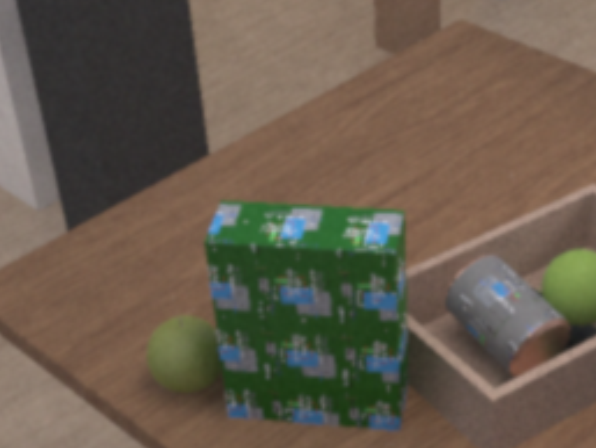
What is the distance between the camera and the can at [506, 314]? [meters] Answer: Around 1.2 m
Verify: the point at [172, 240] has smaller depth from the camera than the point at [314, 372]. Answer: Nope
Along the viewing direction, how far away is the point at [543, 249]? [meters] Answer: Around 1.4 m
quick check: the point at [534, 70] or the box at [311, 312] closer to cam? Answer: The box at [311, 312]
which is nearer, the point at [49, 293] or the point at [374, 330] Answer: The point at [374, 330]
